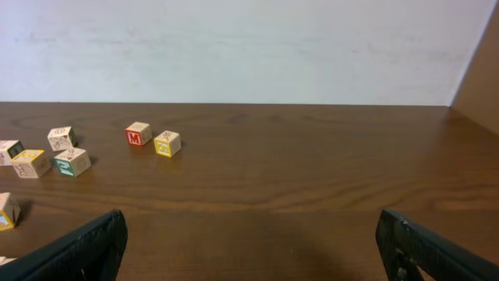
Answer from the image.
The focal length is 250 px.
Report the distance the fruit block @ (139, 135) lies ahead of the fingertips along the gripper's heading. (Unit: inches)
12.5 in
Q: lateral offset of the fruit block @ (139, 135) from the end effector's fingertips. (Unit: inches)
left: 7.3 in
How much reach is still needed along the approach axis to get level with the cube @ (72, 160) in inches?
9.4 in
Which way should I jog the tool to line it up with the bee block @ (30, 162), left or right?
left
Would the gripper still be short of the bee block @ (30, 162) after advancing 20 in in the direction it points?
no
You're trying to reach the cube @ (72, 160). Move left or right?
left
